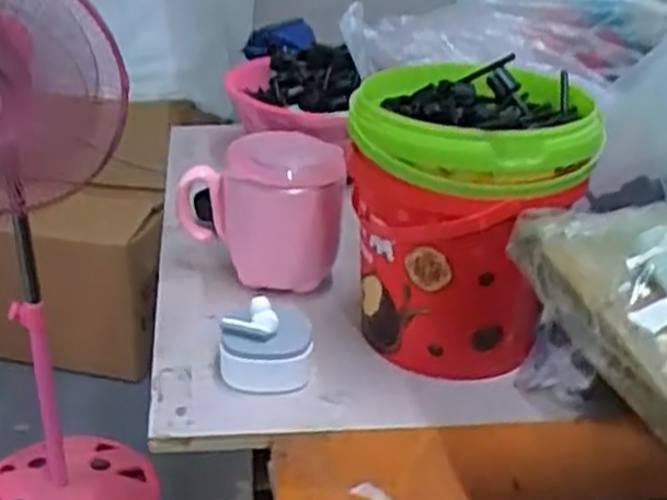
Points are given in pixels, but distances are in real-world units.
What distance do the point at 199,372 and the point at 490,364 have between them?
0.169 meters

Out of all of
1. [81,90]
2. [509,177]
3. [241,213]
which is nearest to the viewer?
[509,177]

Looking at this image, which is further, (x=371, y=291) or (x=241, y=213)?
(x=241, y=213)

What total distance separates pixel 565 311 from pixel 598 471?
0.146 meters

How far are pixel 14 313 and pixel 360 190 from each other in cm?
86.3

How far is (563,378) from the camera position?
19.59 inches

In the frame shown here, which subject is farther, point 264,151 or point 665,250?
point 264,151

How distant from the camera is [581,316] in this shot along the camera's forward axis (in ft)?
1.062

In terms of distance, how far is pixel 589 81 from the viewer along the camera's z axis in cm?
57.2

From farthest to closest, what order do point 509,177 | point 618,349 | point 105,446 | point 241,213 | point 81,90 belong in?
1. point 105,446
2. point 81,90
3. point 241,213
4. point 509,177
5. point 618,349

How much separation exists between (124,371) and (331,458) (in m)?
1.246

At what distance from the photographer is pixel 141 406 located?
1646 millimetres

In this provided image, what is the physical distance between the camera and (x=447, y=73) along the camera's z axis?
1.709 ft

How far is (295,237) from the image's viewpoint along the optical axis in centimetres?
58.0

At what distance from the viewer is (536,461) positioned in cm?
44.7

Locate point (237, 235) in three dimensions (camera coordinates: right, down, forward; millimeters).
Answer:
(-69, -10, 609)

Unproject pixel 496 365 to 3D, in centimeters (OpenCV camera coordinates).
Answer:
(9.4, 6.7, 50.7)

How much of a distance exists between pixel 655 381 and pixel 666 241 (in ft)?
0.213

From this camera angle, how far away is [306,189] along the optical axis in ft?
1.762

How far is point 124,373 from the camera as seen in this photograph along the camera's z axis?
1617mm

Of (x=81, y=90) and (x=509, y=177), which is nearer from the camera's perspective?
(x=509, y=177)

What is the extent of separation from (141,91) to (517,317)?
120.7 centimetres

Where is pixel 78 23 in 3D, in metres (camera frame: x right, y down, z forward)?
(-0.289, -0.257, 0.951)
